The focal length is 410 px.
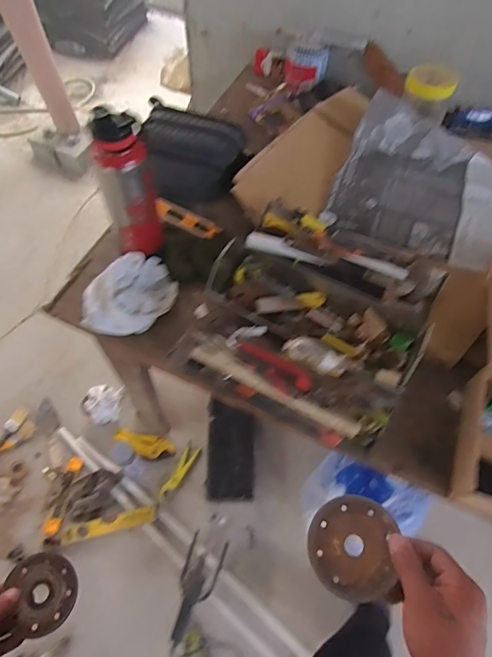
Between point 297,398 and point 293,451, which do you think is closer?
point 297,398

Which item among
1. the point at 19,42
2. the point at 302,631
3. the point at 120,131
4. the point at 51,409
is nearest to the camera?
the point at 120,131

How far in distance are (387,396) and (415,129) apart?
23.51 inches

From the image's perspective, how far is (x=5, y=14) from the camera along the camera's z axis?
1.706m

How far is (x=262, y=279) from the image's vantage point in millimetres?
779

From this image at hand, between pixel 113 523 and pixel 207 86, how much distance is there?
1486 mm

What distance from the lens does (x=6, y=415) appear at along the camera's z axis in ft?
5.462

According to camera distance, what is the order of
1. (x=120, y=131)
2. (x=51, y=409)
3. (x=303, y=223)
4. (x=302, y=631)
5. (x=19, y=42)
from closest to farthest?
(x=120, y=131)
(x=303, y=223)
(x=302, y=631)
(x=51, y=409)
(x=19, y=42)

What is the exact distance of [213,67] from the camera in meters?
1.342

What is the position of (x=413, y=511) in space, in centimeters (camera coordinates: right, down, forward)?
(40.9, 44.7, 101.1)

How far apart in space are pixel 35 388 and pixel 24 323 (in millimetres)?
337

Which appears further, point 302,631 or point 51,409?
point 51,409

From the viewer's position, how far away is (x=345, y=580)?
0.433 meters

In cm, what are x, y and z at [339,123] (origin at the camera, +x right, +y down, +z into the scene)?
(20.6, -44.8, 90.7)

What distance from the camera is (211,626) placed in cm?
125.3

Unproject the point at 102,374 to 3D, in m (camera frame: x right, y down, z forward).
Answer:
(-0.574, 0.186, 1.657)

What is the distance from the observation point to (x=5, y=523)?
4.711 feet

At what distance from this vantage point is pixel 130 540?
1.344 meters

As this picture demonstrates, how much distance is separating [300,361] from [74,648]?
1.253 m

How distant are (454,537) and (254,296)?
113.0 cm

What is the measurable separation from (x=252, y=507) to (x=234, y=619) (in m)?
0.318

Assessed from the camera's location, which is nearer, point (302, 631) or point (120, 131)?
point (120, 131)

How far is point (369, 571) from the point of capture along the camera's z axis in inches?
16.85
